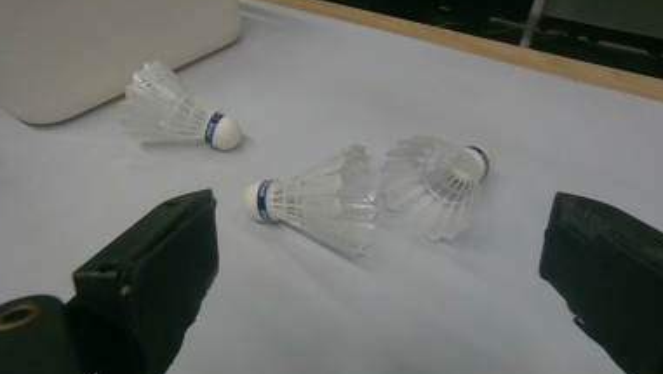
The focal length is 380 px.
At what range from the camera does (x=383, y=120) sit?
32.6cm

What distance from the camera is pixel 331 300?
0.21m

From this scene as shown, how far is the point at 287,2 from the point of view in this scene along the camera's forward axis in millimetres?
592

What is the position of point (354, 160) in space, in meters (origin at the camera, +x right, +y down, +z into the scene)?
(0.013, -0.015, 0.215)

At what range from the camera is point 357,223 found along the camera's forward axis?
0.794ft

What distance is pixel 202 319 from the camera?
0.662ft

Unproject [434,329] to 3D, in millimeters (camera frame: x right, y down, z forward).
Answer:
(54, 74, 195)

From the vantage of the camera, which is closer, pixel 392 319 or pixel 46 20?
pixel 392 319

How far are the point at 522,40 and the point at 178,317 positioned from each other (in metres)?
1.83

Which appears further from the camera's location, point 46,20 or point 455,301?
point 46,20

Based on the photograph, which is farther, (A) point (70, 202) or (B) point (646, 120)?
(B) point (646, 120)

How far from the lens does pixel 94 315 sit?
0.200ft

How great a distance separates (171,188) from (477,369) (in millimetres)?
223

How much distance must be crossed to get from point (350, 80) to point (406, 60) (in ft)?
0.24

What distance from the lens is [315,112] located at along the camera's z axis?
0.34 meters

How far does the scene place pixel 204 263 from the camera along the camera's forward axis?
8.4 cm

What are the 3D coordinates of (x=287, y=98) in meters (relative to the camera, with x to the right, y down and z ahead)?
(-0.040, -0.082, 0.353)

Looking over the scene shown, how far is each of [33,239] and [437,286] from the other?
249mm

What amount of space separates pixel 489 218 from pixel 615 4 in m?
1.60

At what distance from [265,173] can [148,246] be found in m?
0.22

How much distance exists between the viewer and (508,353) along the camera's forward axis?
0.18 metres

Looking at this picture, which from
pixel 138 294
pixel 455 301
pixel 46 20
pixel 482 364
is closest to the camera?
pixel 138 294

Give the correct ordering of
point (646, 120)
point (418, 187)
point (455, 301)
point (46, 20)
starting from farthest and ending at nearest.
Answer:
point (646, 120) → point (46, 20) → point (418, 187) → point (455, 301)
